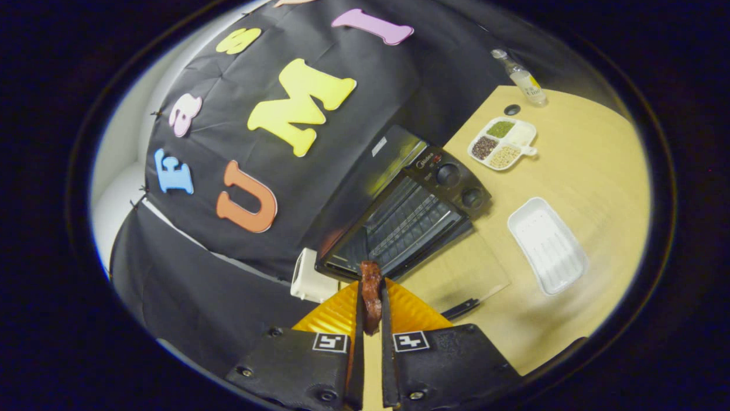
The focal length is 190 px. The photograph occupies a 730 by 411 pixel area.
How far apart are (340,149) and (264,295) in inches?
30.73

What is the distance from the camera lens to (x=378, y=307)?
10.3cm

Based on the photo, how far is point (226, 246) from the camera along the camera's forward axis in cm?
76.0

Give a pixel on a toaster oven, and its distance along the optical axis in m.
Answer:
(414,210), 0.450 m

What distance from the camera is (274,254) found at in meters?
0.80

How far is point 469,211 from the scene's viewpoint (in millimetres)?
301

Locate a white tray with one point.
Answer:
(546,245)

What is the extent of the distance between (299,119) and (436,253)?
0.64 metres

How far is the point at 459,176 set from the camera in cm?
25.6

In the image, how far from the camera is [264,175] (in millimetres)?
649

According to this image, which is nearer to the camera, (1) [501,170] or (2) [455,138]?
(1) [501,170]

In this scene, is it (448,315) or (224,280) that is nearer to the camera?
(448,315)

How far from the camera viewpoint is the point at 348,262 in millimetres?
394

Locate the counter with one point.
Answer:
(578,169)

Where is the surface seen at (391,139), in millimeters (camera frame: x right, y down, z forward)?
(58, -165, 387)

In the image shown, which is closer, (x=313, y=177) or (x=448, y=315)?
(x=448, y=315)

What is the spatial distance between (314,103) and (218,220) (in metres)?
0.74

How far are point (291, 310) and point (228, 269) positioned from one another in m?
0.38

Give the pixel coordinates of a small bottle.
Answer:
(523, 78)

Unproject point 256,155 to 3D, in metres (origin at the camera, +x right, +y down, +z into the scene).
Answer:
(-0.419, -0.220, 0.612)

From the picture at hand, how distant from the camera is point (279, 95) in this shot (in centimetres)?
51.7

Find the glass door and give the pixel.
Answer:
[461, 269]

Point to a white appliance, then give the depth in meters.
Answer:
(312, 278), 0.592 meters
